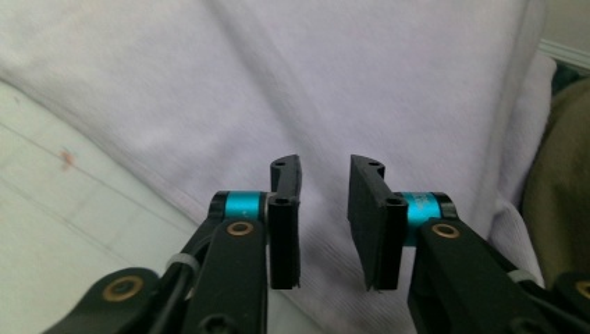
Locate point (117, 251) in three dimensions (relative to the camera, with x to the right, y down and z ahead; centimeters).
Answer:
(-7.1, 3.3, 11.9)

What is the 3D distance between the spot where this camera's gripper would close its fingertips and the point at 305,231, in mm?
21

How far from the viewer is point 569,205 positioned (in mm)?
174

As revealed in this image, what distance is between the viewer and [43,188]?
133 mm

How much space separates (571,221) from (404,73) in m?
0.128

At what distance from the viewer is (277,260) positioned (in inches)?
3.12

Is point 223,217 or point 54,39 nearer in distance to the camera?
point 223,217

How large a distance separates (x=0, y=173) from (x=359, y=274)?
0.165 meters

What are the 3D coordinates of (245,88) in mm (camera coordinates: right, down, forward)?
(-26, -42, 159)

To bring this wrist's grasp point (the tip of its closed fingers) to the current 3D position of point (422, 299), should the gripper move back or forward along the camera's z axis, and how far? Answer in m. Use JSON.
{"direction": "back", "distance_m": 0.042}

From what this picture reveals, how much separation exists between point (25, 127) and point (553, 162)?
0.305 m

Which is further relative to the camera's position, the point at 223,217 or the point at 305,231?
the point at 305,231

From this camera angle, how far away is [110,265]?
117 millimetres

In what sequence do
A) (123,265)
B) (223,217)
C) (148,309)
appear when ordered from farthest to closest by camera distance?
1. (123,265)
2. (223,217)
3. (148,309)

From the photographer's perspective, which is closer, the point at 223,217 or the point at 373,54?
the point at 223,217

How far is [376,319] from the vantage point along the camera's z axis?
0.350 ft

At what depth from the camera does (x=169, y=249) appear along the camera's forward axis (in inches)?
4.70

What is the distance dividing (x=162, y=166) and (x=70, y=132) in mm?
53

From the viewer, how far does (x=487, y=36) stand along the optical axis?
0.179 meters

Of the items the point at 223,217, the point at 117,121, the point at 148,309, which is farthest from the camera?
the point at 117,121

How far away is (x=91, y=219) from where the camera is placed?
12.6 cm

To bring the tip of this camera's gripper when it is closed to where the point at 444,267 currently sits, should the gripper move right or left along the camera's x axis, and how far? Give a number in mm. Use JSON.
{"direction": "right", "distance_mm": 20}

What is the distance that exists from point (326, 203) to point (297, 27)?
116 millimetres

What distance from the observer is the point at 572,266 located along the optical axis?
0.165 m

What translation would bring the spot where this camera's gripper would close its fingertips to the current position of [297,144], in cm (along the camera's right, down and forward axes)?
(-0.9, -1.8, 2.8)

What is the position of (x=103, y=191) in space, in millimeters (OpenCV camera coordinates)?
(-84, 11, 132)

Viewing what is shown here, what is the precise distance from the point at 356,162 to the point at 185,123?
0.092 meters
